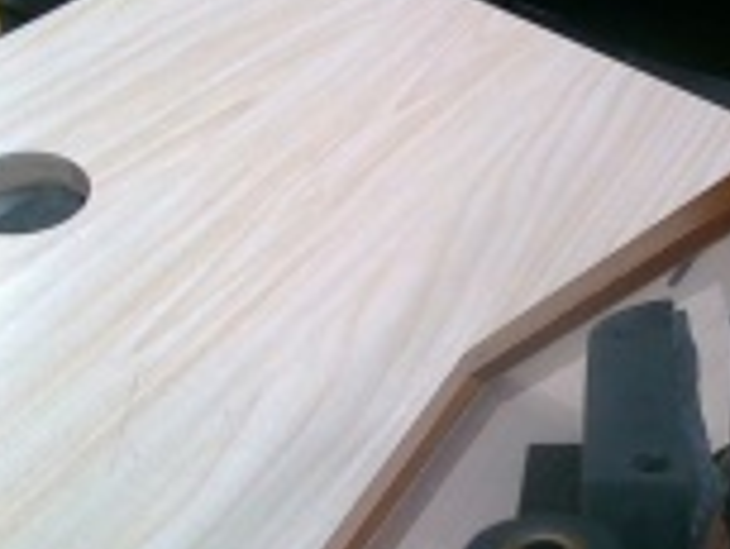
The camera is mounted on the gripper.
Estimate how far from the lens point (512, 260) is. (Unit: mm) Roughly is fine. 440 mm
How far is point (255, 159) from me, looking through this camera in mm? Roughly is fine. 477 mm
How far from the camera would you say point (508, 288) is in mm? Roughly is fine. 429 mm
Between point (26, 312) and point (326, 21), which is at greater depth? Point (326, 21)
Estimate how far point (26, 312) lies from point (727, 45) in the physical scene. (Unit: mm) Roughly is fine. 799 mm
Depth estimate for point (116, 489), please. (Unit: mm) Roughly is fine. 360 mm
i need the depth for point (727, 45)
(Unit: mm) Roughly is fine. 1001 mm
